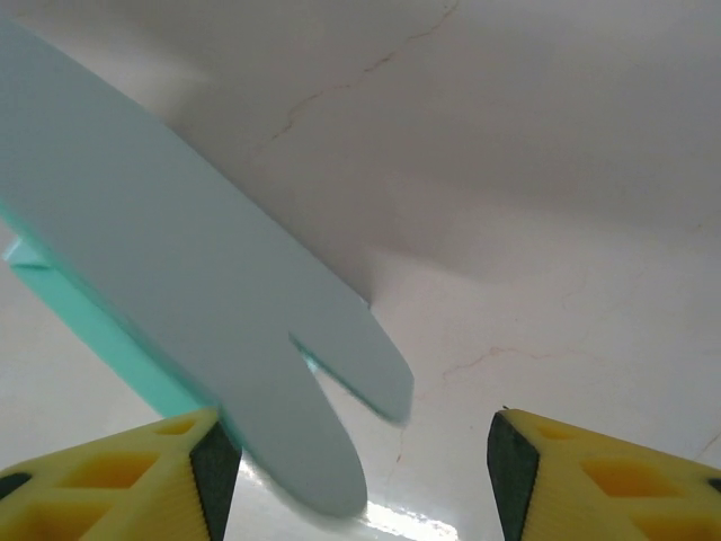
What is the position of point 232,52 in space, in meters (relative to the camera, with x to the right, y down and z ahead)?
(-0.071, -0.124, 0.250)

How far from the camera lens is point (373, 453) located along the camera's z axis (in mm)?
235

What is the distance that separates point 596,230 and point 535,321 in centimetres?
5.6

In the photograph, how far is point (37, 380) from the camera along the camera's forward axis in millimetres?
261

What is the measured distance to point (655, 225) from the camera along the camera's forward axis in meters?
0.220

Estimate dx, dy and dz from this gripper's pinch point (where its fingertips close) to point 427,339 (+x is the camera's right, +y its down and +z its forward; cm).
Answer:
(3.5, 0.3, 13.9)

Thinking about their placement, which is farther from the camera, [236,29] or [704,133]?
[236,29]

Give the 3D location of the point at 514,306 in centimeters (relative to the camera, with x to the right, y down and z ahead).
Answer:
(8.0, 1.8, 22.8)

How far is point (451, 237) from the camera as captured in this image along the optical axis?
23.3cm

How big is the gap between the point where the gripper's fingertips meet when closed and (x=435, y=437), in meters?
0.153

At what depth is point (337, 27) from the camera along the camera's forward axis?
243 mm

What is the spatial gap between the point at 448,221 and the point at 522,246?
4.0 cm

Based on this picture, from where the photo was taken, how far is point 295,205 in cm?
24.3

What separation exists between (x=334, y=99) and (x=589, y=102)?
13.3 centimetres

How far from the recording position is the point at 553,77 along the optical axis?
0.228m

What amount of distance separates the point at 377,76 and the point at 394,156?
45 millimetres

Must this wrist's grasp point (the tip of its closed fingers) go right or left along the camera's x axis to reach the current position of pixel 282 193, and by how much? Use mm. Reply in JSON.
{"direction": "left", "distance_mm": 43}

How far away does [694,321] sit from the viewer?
0.711 feet

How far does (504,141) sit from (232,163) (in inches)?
5.83

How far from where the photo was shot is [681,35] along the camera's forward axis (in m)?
0.220

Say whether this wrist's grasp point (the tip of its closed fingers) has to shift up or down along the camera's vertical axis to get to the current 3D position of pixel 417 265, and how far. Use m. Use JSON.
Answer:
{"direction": "up", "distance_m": 0.036}

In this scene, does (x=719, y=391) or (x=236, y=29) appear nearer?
(x=719, y=391)

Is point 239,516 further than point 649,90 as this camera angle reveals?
Yes

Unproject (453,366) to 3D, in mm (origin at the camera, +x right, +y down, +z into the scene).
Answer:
(50, 50, 231)

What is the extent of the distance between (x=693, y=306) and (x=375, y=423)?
6.70 inches
